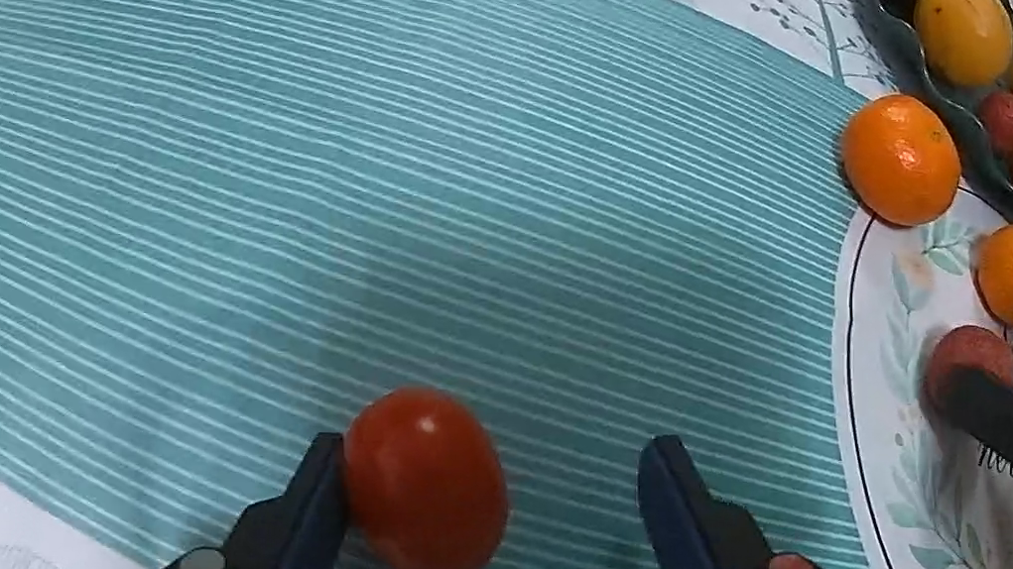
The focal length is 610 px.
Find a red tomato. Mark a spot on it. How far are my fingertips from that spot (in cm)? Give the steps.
Where the fingertips would meet: pixel (488, 453), depth ≈ 13.1 cm
Red tomato: pixel (424, 480), depth ≈ 9.7 cm
Forward = object depth - fingertip depth = 9.7 - 13.1 = -3.4 cm
Right of the fingertips ≈ -1.1 cm
Down from the fingertips ≈ -0.4 cm
Total distance = √(forward² + right² + down²) = √((-3.4)² + (-1.1)² + (-0.4)²) = 3.6 cm
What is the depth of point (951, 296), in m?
0.18
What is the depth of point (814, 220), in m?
0.17
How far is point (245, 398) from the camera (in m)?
0.12
